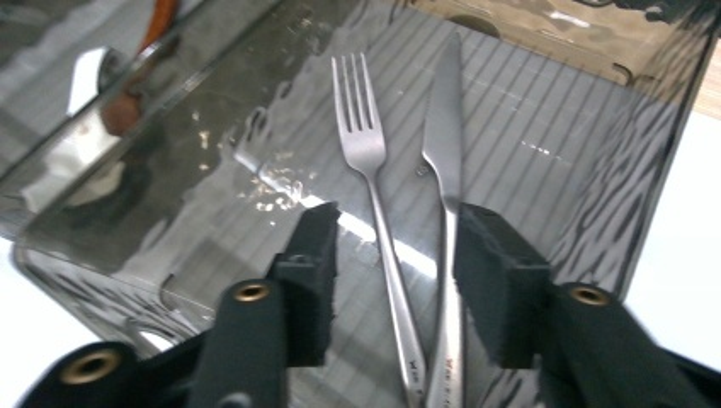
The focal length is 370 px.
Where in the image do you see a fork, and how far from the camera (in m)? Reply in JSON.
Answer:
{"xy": [366, 145], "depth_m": 0.203}

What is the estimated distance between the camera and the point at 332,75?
0.218 meters

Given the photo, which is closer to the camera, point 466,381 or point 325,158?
point 466,381

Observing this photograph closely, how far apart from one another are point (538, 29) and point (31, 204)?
27.0 cm

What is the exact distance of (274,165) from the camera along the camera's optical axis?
0.666 ft

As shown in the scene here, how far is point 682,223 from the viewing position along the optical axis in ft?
0.582

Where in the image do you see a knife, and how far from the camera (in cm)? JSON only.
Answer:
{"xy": [444, 145], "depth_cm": 20.3}

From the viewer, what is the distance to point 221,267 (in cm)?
18.2

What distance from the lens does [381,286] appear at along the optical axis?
0.174 meters

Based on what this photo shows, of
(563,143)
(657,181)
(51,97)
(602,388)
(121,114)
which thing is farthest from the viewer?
(51,97)

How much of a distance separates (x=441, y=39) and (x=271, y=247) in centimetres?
16.9

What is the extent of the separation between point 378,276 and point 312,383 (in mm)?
55

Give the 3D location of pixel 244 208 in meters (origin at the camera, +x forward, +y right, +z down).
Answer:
(0.193, -0.061, 0.002)

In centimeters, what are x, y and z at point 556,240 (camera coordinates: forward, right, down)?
(18.1, 9.7, 1.8)

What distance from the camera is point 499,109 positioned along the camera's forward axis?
0.698 ft

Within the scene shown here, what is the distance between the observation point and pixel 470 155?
0.660 feet

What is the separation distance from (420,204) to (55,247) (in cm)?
14.9

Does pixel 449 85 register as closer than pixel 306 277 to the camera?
No

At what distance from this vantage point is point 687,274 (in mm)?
168
